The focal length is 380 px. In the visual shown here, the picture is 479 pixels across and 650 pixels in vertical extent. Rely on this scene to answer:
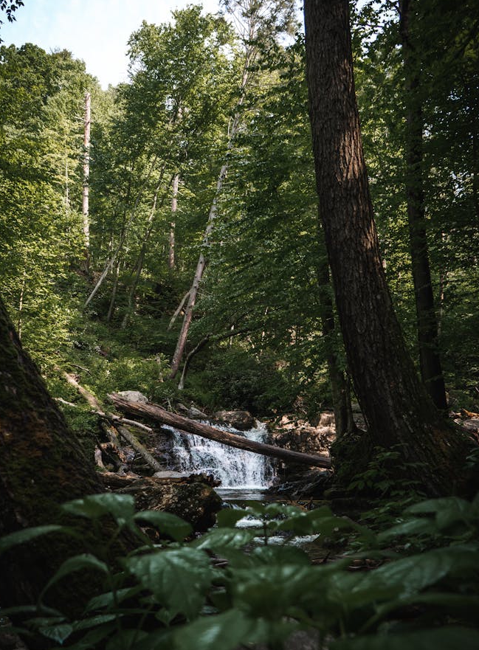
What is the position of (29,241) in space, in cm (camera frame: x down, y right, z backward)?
(-173, -436, -782)

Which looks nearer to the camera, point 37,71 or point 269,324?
point 269,324

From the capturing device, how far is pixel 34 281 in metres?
7.63

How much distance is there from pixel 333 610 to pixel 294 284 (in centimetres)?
619

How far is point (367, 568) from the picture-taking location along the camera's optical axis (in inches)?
84.6

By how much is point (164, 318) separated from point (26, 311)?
1273 centimetres

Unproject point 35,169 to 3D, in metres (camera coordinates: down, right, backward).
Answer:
(-3.47, -4.55, -8.44)

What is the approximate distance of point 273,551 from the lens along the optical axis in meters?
0.97

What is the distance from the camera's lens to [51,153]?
11590 mm

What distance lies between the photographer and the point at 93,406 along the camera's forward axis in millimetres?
9277

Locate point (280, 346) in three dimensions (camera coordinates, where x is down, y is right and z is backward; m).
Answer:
(0.42, 0.79, -7.30)

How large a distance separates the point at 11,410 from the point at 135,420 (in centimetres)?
972

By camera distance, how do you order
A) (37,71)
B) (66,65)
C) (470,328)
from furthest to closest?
(66,65), (37,71), (470,328)

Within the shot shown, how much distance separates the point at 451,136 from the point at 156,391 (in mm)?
11062

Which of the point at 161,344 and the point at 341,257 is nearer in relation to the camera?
the point at 341,257

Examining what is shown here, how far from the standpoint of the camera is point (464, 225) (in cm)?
477

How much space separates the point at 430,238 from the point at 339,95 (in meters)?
2.42

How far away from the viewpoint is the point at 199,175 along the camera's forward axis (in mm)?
15542

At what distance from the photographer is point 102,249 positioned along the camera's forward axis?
67.5 ft

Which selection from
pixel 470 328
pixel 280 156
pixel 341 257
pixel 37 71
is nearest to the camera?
pixel 341 257

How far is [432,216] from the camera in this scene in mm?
5125

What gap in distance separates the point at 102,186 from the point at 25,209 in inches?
484

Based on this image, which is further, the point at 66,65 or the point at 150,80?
the point at 66,65
